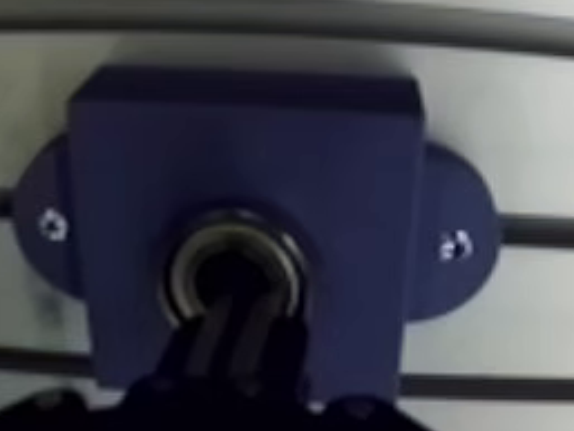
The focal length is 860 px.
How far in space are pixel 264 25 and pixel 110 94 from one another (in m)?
0.04

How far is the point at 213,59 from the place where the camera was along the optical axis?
0.638 ft

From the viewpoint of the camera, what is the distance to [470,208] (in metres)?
0.20

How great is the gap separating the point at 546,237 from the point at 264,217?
78mm

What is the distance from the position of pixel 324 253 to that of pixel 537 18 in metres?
0.07

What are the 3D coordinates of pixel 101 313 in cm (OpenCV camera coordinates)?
(-4.4, 2.3, 19.7)

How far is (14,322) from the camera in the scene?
0.23 m

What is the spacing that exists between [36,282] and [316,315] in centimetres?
8.2

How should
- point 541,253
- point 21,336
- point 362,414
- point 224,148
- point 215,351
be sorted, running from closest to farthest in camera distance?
1. point 362,414
2. point 215,351
3. point 224,148
4. point 541,253
5. point 21,336

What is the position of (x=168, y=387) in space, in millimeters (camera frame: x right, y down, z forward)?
(-19, 26, 130)

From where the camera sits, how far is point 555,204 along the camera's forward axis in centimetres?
20.3

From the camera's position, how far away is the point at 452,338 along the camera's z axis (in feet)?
0.73

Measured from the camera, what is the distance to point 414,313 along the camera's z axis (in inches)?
8.10

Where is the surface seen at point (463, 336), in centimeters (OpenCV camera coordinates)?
(4.6, 3.2, 22.2)

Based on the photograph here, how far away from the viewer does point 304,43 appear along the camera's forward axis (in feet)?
0.63

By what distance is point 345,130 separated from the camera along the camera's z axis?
0.17 meters

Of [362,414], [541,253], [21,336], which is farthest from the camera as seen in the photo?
[21,336]

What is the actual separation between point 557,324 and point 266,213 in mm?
90

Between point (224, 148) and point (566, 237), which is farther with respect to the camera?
point (566, 237)

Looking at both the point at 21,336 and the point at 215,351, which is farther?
the point at 21,336

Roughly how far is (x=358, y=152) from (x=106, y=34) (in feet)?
0.22

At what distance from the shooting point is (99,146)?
7.04 inches

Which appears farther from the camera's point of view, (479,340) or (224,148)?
(479,340)
